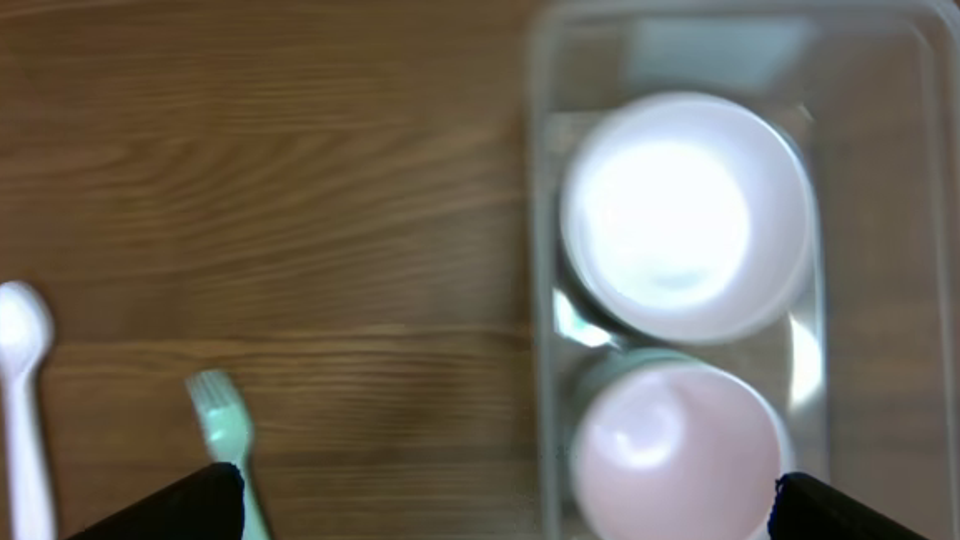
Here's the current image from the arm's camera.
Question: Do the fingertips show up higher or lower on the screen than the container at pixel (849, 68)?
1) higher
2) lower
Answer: 2

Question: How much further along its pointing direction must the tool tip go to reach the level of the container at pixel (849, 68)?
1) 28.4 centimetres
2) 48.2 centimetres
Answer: 1

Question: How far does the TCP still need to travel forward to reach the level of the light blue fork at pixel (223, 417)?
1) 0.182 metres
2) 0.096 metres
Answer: 1

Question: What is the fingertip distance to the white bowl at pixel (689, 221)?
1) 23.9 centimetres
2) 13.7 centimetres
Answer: 1

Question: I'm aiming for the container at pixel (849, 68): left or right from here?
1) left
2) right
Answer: 2

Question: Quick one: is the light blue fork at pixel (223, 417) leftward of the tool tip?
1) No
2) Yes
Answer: 2

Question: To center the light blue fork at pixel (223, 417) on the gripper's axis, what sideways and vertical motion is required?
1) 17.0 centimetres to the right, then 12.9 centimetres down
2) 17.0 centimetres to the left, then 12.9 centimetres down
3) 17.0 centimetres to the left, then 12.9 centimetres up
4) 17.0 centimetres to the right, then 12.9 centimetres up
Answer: 2

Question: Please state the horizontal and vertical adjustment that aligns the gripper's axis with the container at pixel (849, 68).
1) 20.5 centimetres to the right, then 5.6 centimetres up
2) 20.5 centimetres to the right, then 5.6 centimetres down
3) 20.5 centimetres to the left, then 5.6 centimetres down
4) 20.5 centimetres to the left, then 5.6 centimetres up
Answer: 1

